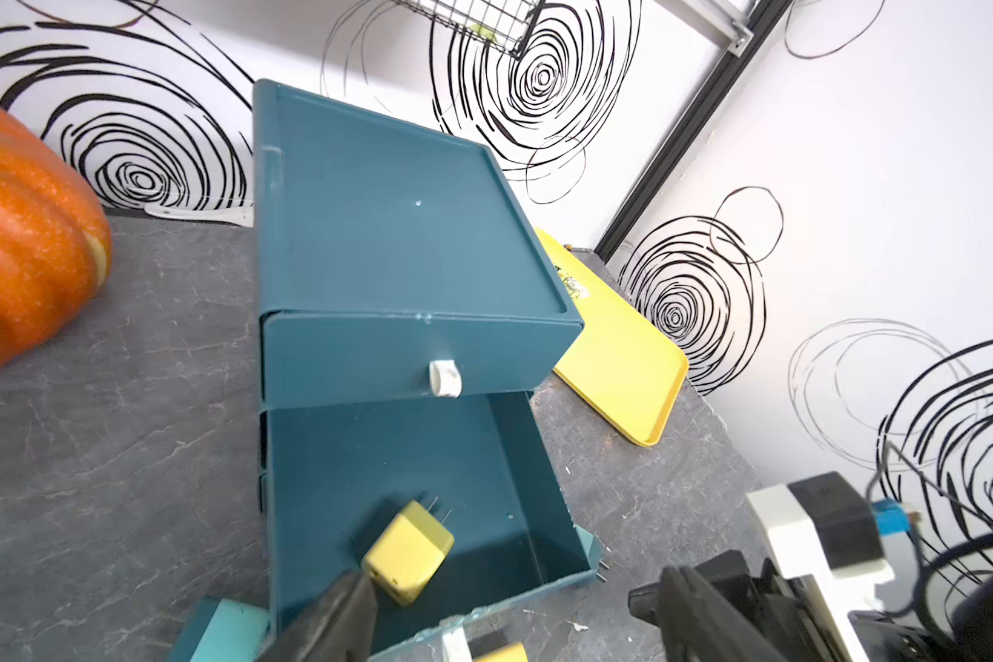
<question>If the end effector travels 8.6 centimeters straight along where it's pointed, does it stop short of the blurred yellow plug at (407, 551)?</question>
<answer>Yes</answer>
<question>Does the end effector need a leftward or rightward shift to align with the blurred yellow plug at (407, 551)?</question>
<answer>Left</answer>
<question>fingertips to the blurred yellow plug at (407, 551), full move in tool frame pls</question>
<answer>6.7 centimeters to the left / 13.2 centimeters down / 11.5 centimeters forward</answer>
